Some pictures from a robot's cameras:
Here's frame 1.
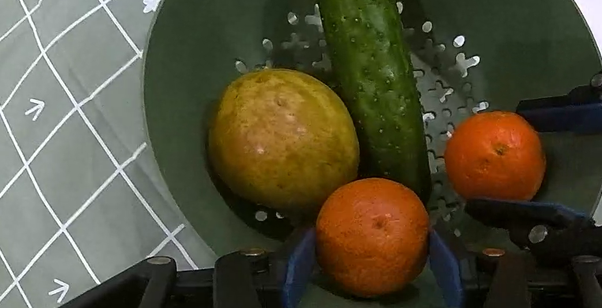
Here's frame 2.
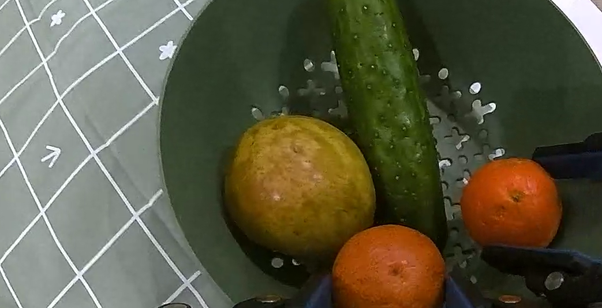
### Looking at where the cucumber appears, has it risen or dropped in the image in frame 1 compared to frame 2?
risen

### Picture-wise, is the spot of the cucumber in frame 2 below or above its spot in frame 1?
below

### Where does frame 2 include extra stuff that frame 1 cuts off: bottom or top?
top

